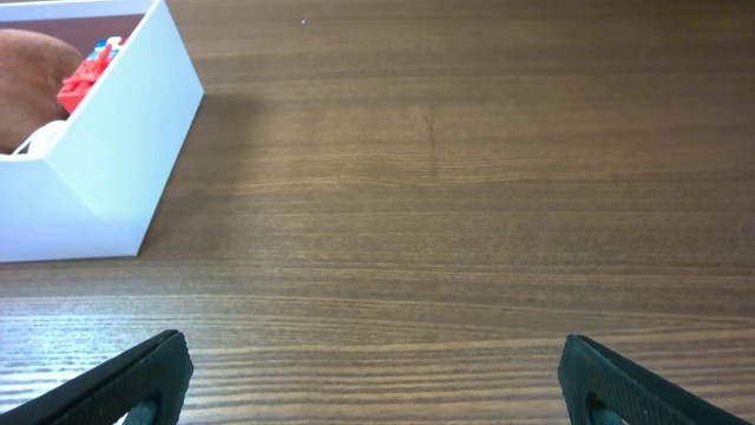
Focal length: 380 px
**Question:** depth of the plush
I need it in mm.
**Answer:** 280

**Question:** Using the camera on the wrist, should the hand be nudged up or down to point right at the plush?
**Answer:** up

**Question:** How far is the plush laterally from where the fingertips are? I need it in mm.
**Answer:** left: 248

